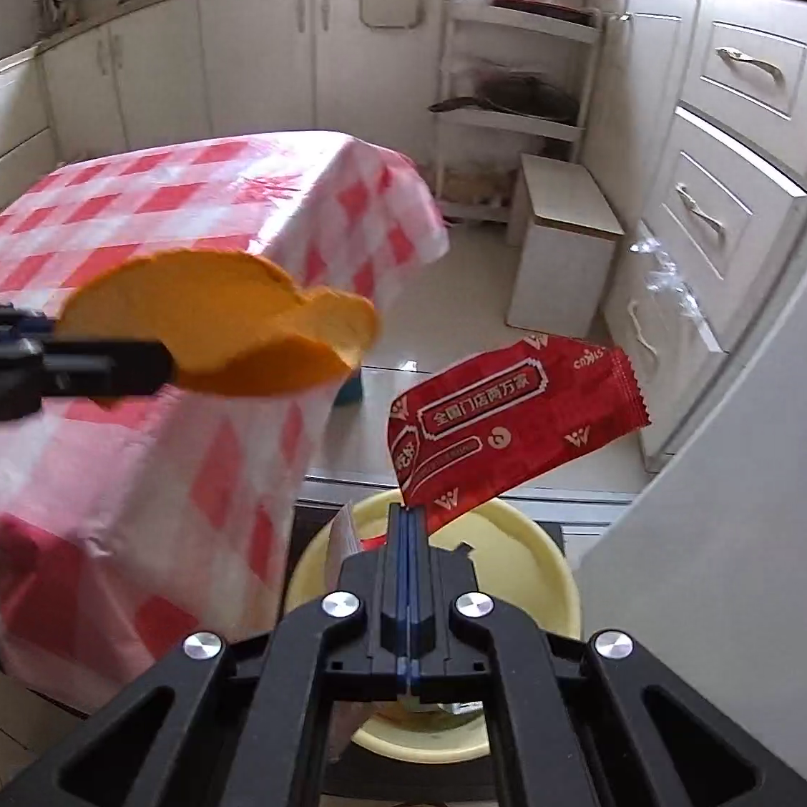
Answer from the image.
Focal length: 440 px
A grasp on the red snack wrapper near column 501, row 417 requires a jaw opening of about 41 millimetres.
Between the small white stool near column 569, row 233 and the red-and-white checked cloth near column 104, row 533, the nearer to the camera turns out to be the red-and-white checked cloth.
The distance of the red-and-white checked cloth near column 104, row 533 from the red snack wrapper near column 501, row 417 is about 156 millimetres.
